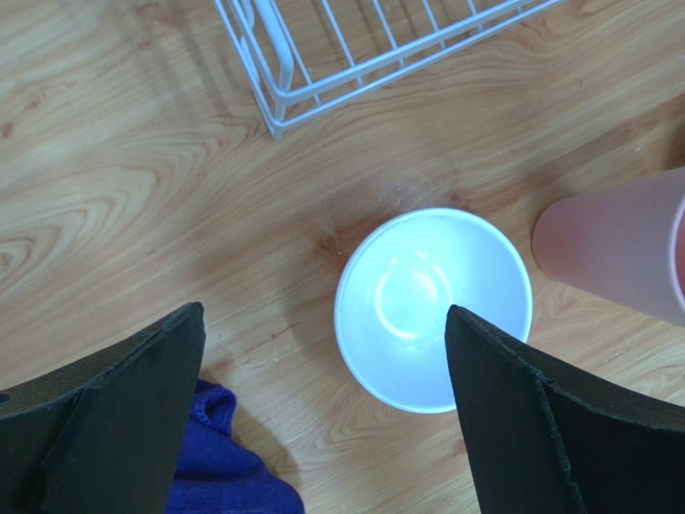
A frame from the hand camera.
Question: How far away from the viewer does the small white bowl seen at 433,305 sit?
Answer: The distance between the camera and the small white bowl seen at 433,305 comes out to 0.307m.

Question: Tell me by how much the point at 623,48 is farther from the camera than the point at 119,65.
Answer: Subtracting the depth of the point at 119,65 from that of the point at 623,48 gives 0.058m.

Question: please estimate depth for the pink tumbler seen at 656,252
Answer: The distance between the camera and the pink tumbler seen at 656,252 comes out to 0.213m.

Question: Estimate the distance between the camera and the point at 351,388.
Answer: The camera sees the point at 351,388 at a depth of 0.317m.

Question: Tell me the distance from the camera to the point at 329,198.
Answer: Relative to the camera, the point at 329,198 sits at a depth of 0.306m.

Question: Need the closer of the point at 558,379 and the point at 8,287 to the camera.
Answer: Comparing the point at 558,379 with the point at 8,287, the nearer to the camera is the point at 558,379.

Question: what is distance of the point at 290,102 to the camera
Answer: The estimated depth of the point at 290,102 from the camera is 0.200m.

